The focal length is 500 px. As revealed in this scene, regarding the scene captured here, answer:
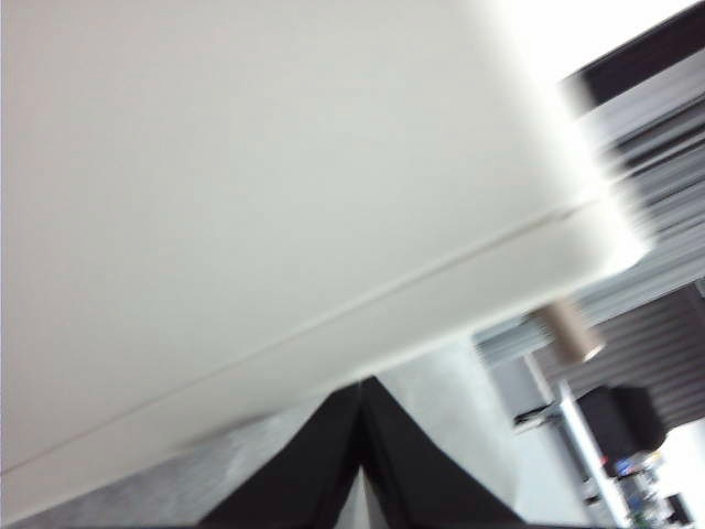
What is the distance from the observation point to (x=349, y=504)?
0.334 feet

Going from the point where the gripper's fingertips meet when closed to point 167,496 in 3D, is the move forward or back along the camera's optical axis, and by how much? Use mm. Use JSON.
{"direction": "forward", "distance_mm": 111}

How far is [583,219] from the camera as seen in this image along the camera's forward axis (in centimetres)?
9.2

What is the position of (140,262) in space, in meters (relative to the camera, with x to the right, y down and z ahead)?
(-0.049, 0.000, 0.112)

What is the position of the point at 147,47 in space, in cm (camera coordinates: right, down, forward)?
(-4.6, -4.7, 10.8)

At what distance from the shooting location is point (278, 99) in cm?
10.2

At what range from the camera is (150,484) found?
22.8 cm

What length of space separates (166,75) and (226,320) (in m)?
0.054

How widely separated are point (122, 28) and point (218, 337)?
0.232ft

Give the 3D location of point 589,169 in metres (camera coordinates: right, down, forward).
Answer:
(0.042, -0.017, 0.091)

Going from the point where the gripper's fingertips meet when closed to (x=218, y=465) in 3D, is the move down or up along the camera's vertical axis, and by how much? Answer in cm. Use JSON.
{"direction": "down", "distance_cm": 7.8}

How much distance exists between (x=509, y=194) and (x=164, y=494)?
21.8 centimetres

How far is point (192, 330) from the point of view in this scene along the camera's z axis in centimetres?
11.0

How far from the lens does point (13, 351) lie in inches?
4.78

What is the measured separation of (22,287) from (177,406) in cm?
4.8

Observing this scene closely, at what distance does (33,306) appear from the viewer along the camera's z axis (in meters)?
0.119

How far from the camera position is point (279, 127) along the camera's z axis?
0.102 metres

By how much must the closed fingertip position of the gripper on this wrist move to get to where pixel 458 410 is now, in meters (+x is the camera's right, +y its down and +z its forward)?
(0.138, 0.177, 0.588)

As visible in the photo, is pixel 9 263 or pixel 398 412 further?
pixel 9 263

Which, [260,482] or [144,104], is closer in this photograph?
[260,482]

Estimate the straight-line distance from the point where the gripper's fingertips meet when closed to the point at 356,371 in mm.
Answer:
21

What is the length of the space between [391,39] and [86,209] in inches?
3.03

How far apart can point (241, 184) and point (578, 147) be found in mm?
66

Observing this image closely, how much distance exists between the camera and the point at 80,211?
0.114m
